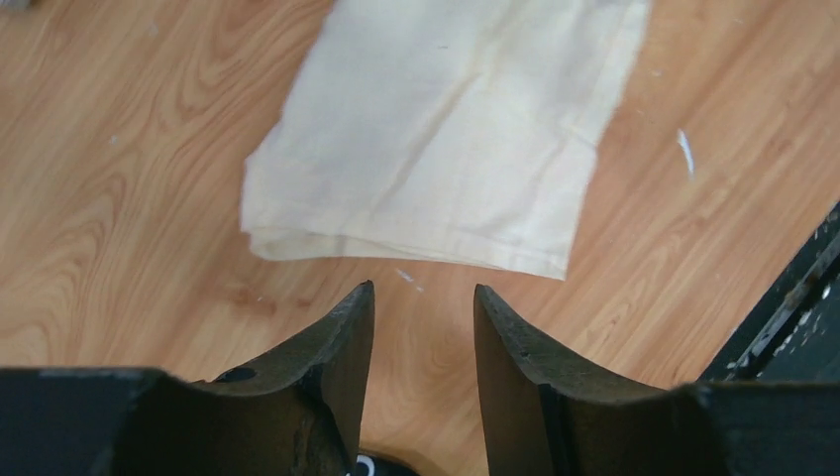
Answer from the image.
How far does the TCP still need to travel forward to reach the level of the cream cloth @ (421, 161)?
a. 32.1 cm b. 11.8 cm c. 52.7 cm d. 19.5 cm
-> b
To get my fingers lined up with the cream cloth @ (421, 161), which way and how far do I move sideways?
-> Left by 0.3 cm
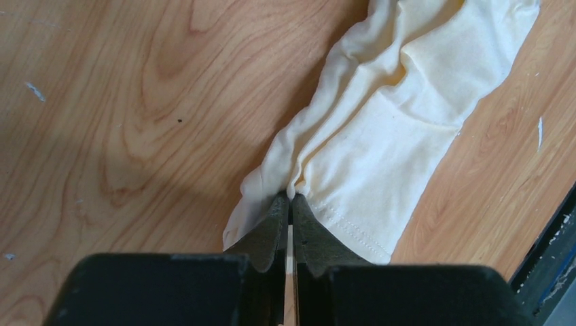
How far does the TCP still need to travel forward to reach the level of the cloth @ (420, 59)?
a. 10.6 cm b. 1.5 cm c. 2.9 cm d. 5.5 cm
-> d
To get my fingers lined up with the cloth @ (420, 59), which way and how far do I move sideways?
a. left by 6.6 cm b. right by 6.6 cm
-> b
